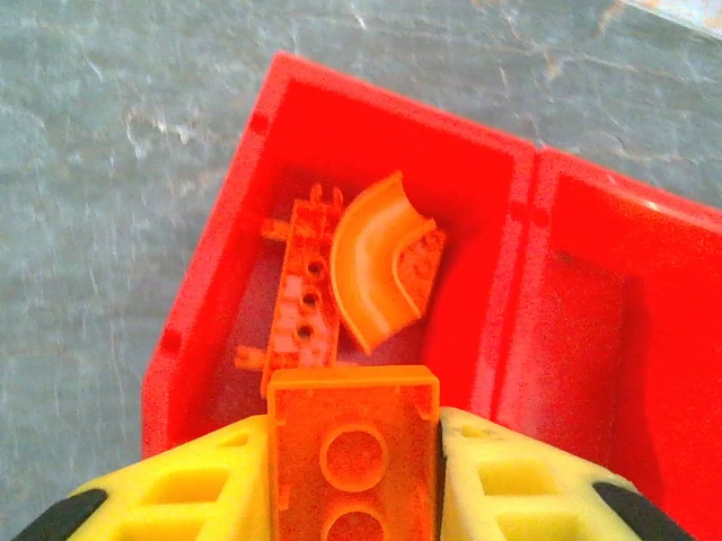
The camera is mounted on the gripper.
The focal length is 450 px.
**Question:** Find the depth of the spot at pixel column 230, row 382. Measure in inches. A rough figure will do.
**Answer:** That's 9 in.

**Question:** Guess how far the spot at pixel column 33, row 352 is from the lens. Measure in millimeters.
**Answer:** Maybe 211 mm.

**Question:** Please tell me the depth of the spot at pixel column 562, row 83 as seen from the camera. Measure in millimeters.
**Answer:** 305 mm, roughly.

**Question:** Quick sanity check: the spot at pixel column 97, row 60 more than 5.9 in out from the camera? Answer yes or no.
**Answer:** Yes

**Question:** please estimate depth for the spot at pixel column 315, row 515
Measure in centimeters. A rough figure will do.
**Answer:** It's 8 cm away.

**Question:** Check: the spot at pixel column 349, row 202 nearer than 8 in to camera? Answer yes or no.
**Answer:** No

